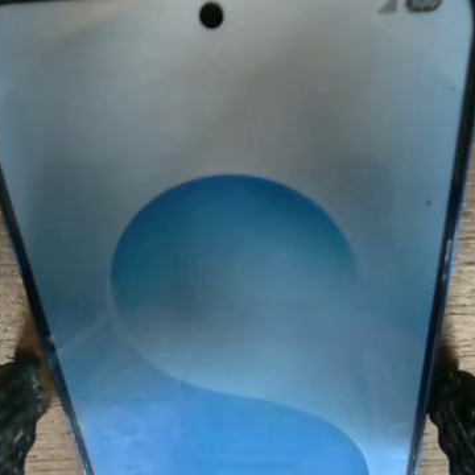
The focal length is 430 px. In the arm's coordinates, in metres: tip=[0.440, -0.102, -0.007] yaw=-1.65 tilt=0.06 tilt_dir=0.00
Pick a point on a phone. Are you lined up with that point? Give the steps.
Phone: pixel (224, 137)
Where the gripper would land: (240, 389)
Error right in the picture ≈ -0.003 m
Error up in the picture ≈ 0.057 m
Picture right, in the arm's axes = (cos(yaw), sin(yaw)) = (cos(-1.65), sin(-1.65)) = (-0.079, -0.997)
Picture up, in the arm's axes = (-sin(yaw), cos(yaw)) = (0.997, -0.079)
Move = error right × picture right + error up × picture up = -0.003 × (-0.079, -0.997) + 0.057 × (0.997, -0.079) = (0.057, -0.002) m
New position = tip + move = (0.440, -0.102) + (0.057, -0.002) = (0.497, -0.104) m
Distance to move = √(0.057² + (-0.002)²) = 0.057 m
Lined up (within 0.02 m)? 0.057 ≥ 0.02, so no
